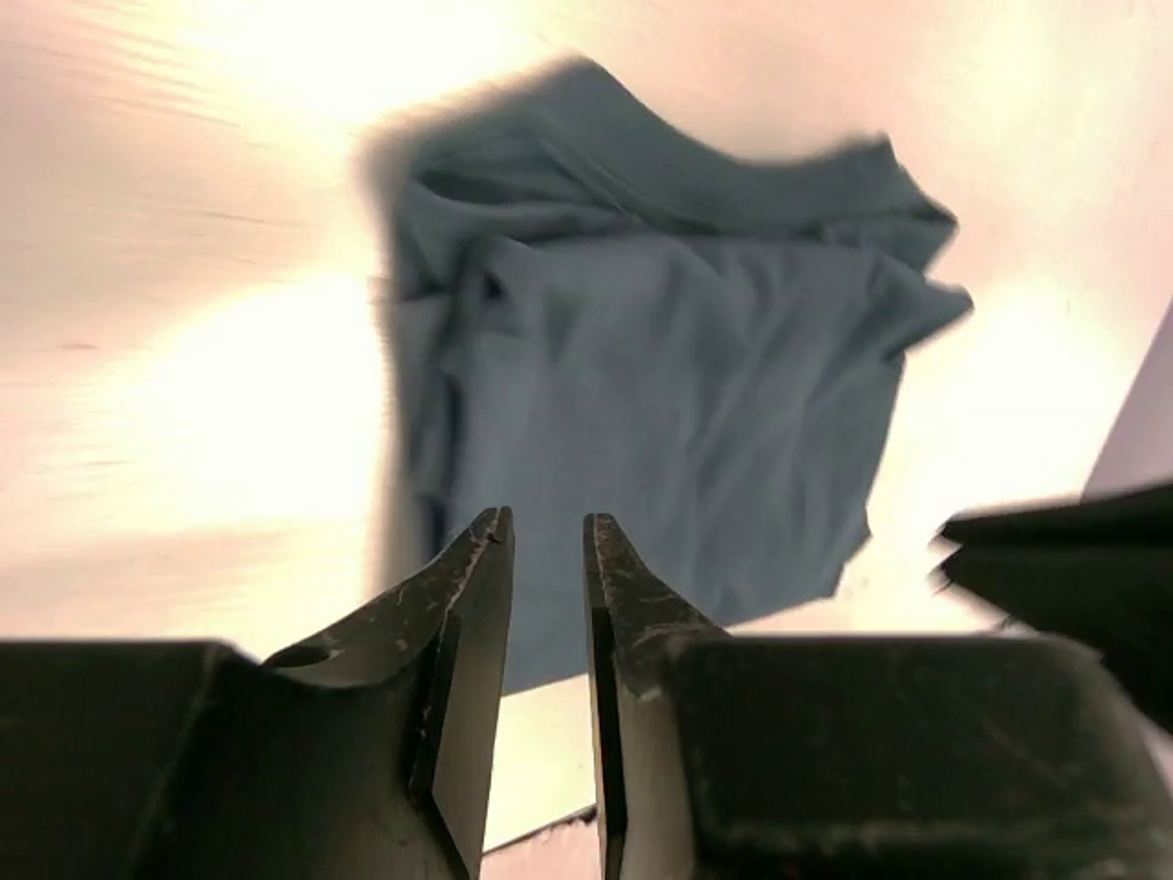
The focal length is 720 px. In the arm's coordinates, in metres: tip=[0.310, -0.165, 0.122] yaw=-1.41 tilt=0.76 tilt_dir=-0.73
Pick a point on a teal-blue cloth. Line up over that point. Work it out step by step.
Teal-blue cloth: at (653, 330)
Where the gripper would land: (359, 387)
Offset right in the picture ≈ 0.096 m
Offset up in the picture ≈ 0.009 m
Picture right, in the arm's axes = (cos(yaw), sin(yaw)) = (cos(-1.41), sin(-1.41)) = (0.160, -0.987)
Picture up, in the arm's axes = (-sin(yaw), cos(yaw)) = (0.987, 0.160)
Move = offset right × picture right + offset up × picture up = 0.096 × (0.160, -0.987) + 0.009 × (0.987, 0.160) = (0.024, -0.093) m
Target = tip + move = (0.310, -0.165) + (0.024, -0.093) = (0.334, -0.258) m
Distance to move = √(0.024² + (-0.093)²) = 0.096 m
Lined up before the move (within 0.02 m)? 0.096 ≥ 0.02, so no
